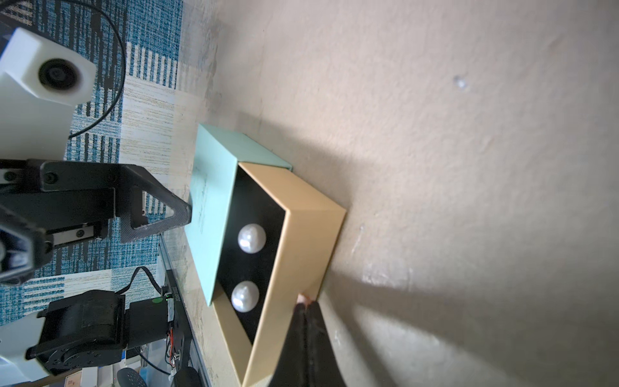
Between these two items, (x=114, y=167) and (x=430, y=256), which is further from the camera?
(x=114, y=167)

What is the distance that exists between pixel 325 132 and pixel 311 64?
0.041 meters

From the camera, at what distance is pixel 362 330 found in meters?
0.092

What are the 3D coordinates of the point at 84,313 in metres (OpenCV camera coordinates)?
(-0.307, 0.157, 0.301)

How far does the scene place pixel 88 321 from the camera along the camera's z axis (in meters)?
0.296

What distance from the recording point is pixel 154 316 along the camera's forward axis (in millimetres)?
351

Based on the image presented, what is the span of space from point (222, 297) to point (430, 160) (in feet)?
0.490

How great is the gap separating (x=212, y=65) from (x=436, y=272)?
12.83 inches

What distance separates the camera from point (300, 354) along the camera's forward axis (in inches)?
2.60

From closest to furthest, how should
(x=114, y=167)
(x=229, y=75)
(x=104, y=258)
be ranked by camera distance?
(x=114, y=167) → (x=229, y=75) → (x=104, y=258)

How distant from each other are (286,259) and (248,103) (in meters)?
0.149

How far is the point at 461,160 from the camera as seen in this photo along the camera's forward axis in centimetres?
6.6

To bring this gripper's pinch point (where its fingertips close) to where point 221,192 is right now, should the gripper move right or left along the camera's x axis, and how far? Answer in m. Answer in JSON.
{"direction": "left", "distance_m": 0.053}

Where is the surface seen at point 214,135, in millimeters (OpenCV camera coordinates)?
(-65, -37, 154)

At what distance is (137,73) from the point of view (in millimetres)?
543

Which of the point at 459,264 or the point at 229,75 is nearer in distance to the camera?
the point at 459,264

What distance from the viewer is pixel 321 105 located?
4.55 inches

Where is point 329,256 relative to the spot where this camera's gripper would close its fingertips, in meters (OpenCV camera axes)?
(0.011, -0.022, 0.008)

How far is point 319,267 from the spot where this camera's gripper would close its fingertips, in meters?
0.020

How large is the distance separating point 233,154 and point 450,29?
0.107m

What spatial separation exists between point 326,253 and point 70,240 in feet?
0.719

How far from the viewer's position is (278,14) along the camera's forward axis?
6.15 inches

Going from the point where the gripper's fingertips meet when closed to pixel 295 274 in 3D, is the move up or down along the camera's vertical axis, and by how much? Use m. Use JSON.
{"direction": "up", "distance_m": 0.017}

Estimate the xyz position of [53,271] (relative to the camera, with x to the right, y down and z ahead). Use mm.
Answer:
(-599, 175, 514)

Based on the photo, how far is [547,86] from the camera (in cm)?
5.3

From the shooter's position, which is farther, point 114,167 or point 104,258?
point 104,258

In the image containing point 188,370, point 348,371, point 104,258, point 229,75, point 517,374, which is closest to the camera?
point 517,374
